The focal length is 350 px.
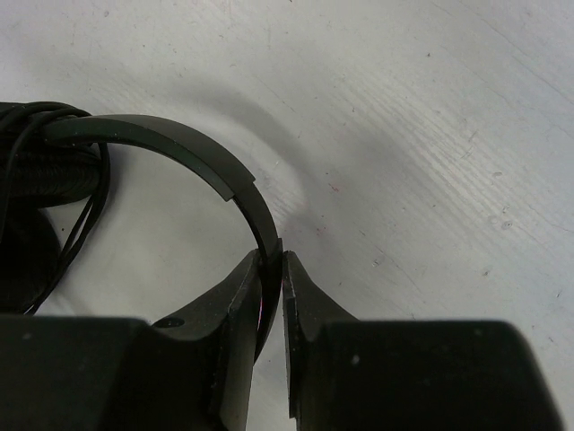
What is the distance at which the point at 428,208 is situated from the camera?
15.6 cm

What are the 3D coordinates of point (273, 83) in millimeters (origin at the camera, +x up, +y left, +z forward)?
(63, 6, 161)

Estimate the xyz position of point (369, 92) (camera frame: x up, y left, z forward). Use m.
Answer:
(0.056, -0.036, 0.152)

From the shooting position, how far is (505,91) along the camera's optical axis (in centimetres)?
14.0

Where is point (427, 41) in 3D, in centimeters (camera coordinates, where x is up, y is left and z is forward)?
(7.4, -5.8, 14.3)

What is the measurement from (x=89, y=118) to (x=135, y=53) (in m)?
0.068

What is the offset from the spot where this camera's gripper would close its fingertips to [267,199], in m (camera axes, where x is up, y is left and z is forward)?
(0.027, 0.003, 0.023)

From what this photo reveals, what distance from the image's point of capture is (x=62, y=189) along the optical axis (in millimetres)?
155

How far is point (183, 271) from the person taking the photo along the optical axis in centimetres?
19.1

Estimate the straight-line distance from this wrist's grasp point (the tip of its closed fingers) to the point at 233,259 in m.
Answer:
0.039

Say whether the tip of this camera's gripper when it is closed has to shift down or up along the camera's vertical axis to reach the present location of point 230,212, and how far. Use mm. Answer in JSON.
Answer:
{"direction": "up", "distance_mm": 21}

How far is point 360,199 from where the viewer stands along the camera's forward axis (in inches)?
6.37

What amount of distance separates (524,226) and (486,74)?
0.215 feet

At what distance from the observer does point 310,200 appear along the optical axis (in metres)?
0.167

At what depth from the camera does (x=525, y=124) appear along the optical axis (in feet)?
0.463

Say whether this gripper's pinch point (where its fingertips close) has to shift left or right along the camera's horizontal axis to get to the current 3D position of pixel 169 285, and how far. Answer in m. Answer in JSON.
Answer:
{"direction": "left", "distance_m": 0.059}

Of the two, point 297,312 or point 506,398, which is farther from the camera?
point 297,312

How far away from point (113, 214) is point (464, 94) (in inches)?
7.22

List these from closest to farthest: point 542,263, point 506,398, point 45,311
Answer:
point 506,398, point 542,263, point 45,311

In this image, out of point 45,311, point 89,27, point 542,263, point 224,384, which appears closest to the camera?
point 224,384

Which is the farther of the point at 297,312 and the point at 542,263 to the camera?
the point at 542,263

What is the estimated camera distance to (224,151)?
0.128 m

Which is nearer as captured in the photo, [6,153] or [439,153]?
[6,153]

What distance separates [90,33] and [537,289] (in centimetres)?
24.5

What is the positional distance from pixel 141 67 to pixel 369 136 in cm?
11.7

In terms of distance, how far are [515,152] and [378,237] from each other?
0.066 meters

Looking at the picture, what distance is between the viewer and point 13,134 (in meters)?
0.129
